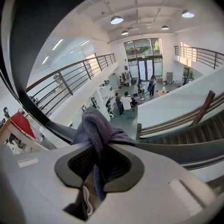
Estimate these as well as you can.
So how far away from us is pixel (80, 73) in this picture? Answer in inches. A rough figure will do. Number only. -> 79
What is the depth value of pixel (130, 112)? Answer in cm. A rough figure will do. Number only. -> 368
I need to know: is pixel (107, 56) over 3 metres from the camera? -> Yes.
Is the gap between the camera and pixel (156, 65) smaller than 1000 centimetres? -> Yes.
